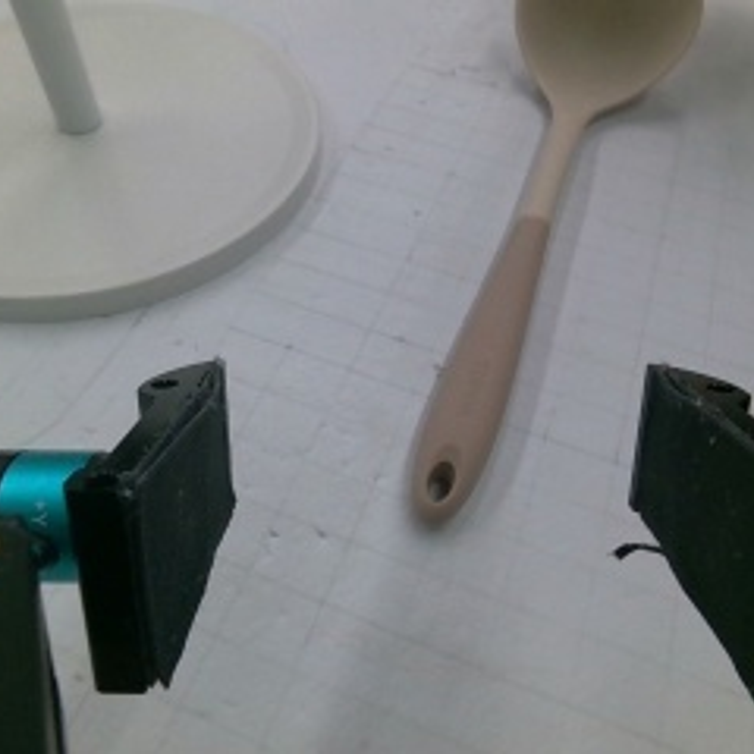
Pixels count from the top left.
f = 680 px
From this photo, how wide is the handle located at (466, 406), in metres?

roughly 0.02 metres

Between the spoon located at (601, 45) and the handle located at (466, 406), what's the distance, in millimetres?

roughly 226 millimetres

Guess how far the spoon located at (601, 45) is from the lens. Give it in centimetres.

roughly 34 centimetres

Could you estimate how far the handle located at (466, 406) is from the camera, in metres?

roughly 0.22 metres

